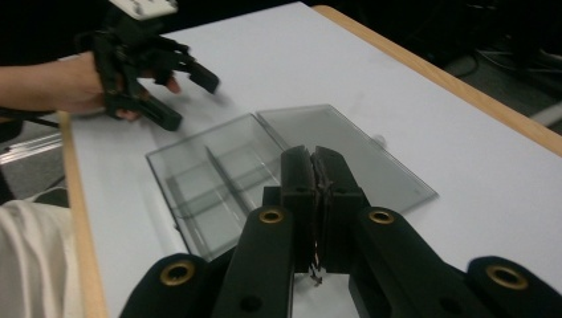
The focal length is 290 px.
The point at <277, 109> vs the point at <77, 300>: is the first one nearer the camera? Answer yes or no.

no

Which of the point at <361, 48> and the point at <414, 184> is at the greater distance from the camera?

the point at <361, 48>

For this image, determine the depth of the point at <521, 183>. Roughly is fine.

322 millimeters

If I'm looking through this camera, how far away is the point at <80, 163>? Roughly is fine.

340 millimeters

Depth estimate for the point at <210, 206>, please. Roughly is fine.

297 millimeters

